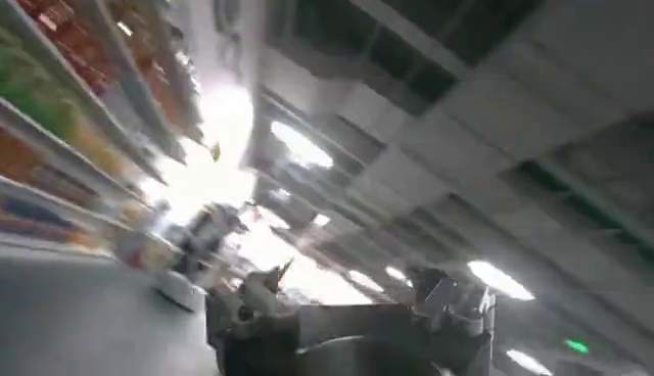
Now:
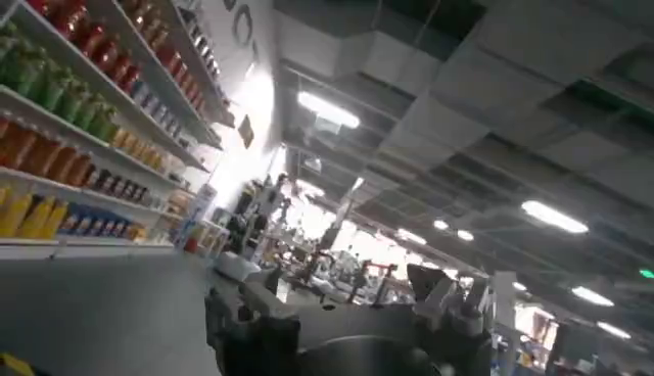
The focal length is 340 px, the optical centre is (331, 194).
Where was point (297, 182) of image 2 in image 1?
[261, 210]
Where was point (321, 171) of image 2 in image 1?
[287, 203]
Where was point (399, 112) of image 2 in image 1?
[368, 158]
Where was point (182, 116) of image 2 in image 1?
[150, 126]
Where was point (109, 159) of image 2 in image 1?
[62, 158]
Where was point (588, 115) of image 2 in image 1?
[536, 191]
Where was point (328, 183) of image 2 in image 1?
[292, 216]
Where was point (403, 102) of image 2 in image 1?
[373, 149]
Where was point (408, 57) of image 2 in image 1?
[383, 110]
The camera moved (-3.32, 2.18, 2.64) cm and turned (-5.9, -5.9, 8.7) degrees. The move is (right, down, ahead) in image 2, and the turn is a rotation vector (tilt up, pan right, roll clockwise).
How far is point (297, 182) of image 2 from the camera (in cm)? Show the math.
In image 1: (261, 210)
Lens distortion: small
Corrected for the turn = (261, 210) rotated by (5.9, 5.9, -8.7) degrees = (297, 183)
Disparity in y = 183 - 182 = 1 px, too small to triangulate
Estimated depth ≈ 1048.9 cm
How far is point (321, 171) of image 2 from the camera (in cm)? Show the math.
In image 1: (287, 203)
Lens distortion: small
Corrected for the turn = (287, 203) rotated by (5.9, 5.9, -8.7) degrees = (321, 172)
Disparity in y = 172 - 171 = 1 px, too small to triangulate
Estimated depth ≈ 1054.7 cm
